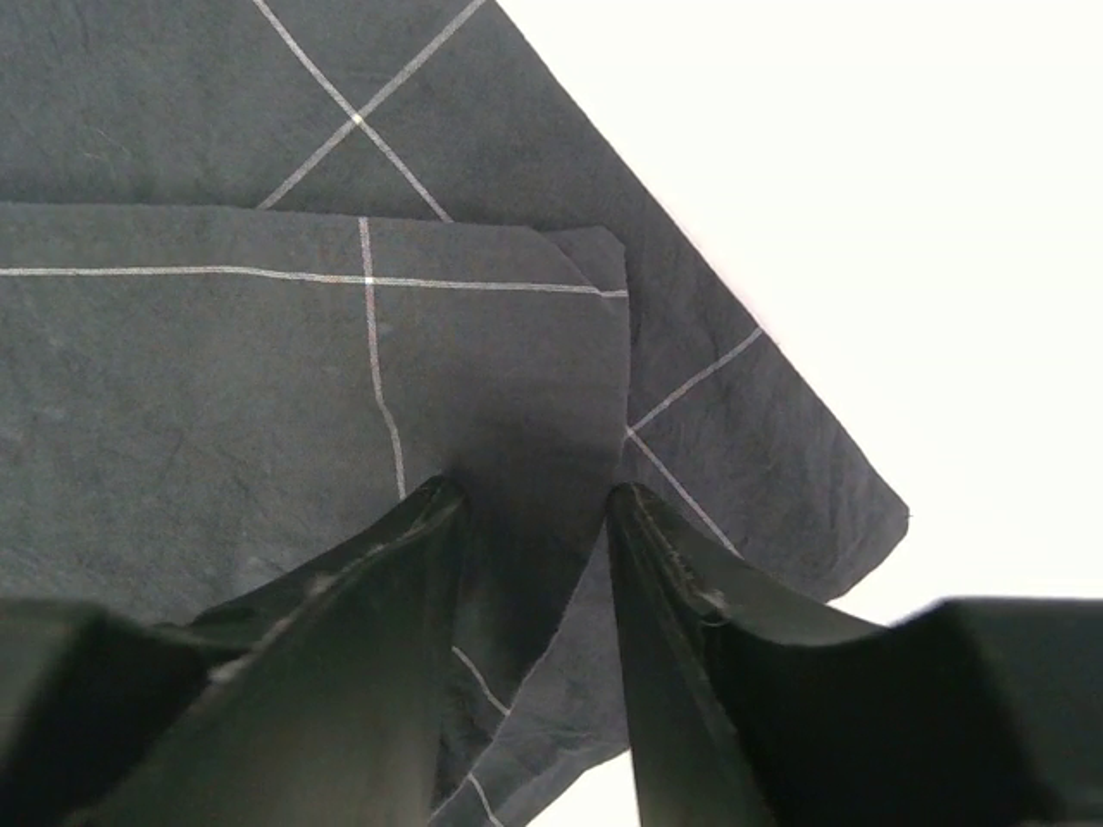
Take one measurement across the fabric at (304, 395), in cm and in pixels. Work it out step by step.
Physical size ~ 16.0 cm
Edges: (61, 595), (608, 147)
Size in pixels = sqrt((608 - 61)**2 + (595 - 147)**2) = 707 px
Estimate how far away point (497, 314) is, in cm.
13.3
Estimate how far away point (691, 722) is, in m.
0.071
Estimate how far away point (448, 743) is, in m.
0.161
